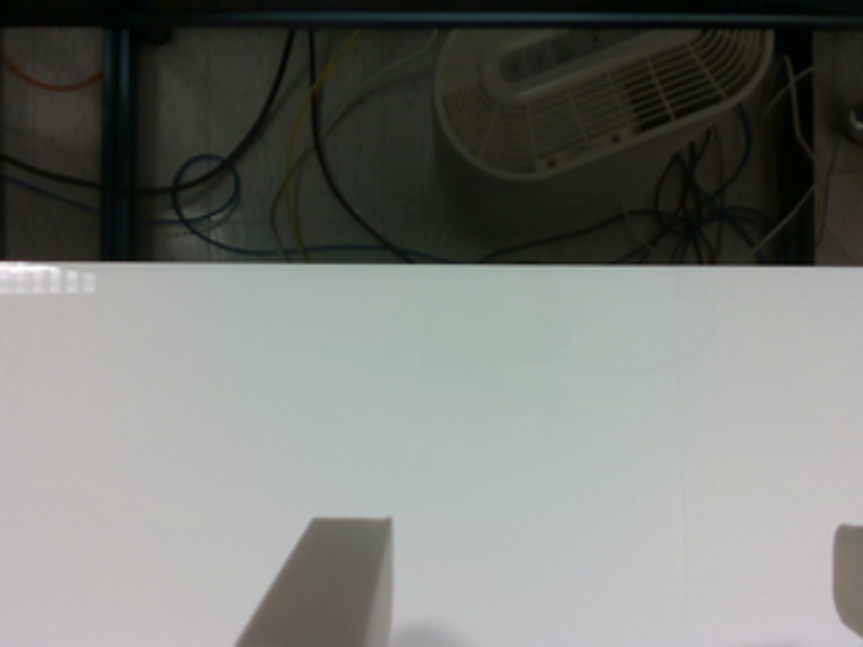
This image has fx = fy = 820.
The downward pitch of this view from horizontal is 88 deg.
